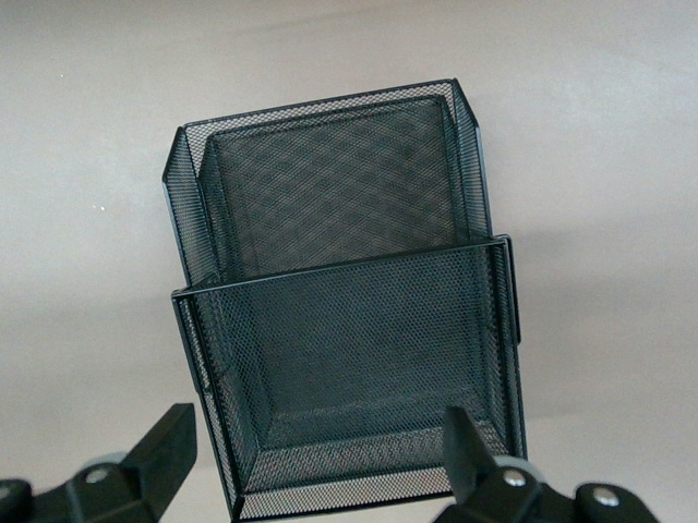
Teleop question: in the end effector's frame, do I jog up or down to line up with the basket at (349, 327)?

Down.

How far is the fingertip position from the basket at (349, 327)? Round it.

Approx. 30cm.

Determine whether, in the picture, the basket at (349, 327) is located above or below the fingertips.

Above.

